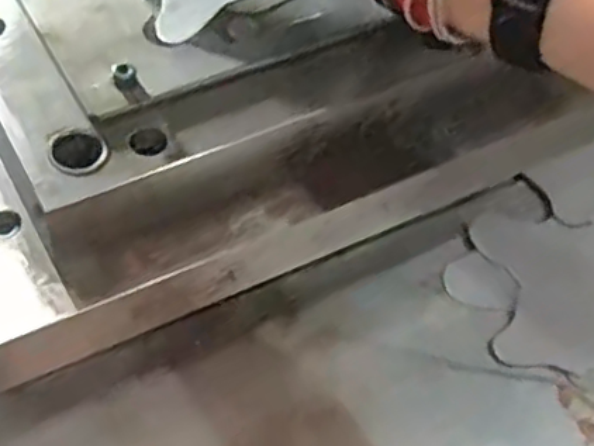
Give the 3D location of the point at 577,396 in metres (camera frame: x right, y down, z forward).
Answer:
(0.187, 0.119, 0.574)

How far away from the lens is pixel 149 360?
52.2 cm

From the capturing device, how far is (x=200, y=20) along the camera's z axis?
0.45 m

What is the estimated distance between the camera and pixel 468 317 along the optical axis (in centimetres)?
59.8

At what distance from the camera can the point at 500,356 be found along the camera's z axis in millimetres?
584

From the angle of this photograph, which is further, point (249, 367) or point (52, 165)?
point (249, 367)

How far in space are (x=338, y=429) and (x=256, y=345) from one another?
0.254 feet

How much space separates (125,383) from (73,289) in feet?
0.44

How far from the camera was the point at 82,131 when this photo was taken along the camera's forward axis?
401mm

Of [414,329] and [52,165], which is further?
[414,329]

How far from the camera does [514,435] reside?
1.813ft

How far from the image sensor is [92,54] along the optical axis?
0.43 metres

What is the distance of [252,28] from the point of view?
1.519 ft

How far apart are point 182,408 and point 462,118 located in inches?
9.85

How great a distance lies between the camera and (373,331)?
58.0 cm

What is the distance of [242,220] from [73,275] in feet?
0.32

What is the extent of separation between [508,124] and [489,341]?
17.0cm

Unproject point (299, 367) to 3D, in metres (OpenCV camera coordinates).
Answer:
(0.000, 0.100, 0.548)

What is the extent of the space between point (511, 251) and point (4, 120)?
1.297 ft

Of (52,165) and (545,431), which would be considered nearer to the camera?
(52,165)

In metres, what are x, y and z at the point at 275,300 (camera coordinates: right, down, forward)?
(-0.017, 0.056, 0.568)
